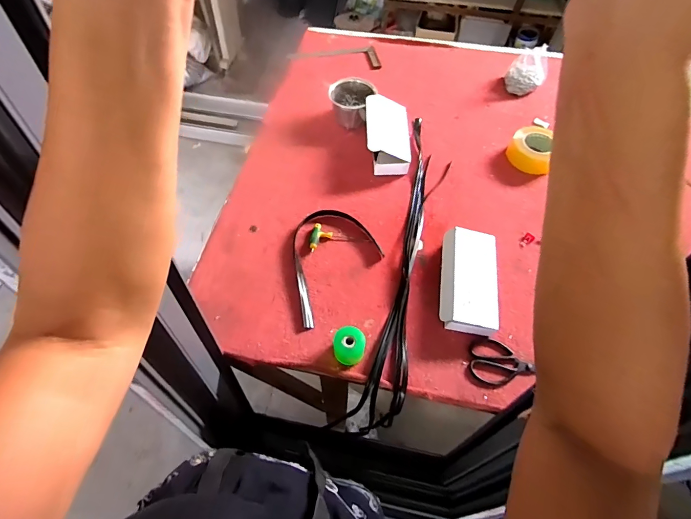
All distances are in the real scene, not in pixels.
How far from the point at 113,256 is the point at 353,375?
554 millimetres

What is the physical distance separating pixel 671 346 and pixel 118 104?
320 mm

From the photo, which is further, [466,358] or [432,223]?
[432,223]

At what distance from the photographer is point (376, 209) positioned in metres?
0.943

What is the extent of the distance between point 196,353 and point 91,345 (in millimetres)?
448

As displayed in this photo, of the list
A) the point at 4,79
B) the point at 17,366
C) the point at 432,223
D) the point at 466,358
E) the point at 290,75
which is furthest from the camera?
the point at 290,75

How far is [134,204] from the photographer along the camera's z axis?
0.218 metres

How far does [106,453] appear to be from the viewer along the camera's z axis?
1313 millimetres

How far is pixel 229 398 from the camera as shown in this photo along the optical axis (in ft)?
2.815

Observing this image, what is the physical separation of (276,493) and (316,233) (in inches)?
21.62

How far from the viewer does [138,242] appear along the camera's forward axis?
0.762 ft

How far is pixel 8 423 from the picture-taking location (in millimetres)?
202

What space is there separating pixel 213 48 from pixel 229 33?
0.145 metres

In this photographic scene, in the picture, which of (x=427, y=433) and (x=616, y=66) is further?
(x=427, y=433)

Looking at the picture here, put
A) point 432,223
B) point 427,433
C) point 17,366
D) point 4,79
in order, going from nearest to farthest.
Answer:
point 17,366, point 4,79, point 432,223, point 427,433

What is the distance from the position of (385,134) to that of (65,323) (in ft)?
2.929

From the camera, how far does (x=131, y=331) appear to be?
263 millimetres

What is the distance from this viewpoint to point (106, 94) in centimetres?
18.9

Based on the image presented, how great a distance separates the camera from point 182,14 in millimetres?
193

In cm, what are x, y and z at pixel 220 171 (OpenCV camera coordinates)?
(-76.5, -53.8, 231.8)

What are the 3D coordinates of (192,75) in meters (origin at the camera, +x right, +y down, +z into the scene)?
(-1.004, -1.211, 2.479)

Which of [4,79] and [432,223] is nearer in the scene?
[4,79]

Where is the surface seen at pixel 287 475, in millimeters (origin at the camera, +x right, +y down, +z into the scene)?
(-72, 269, 471)
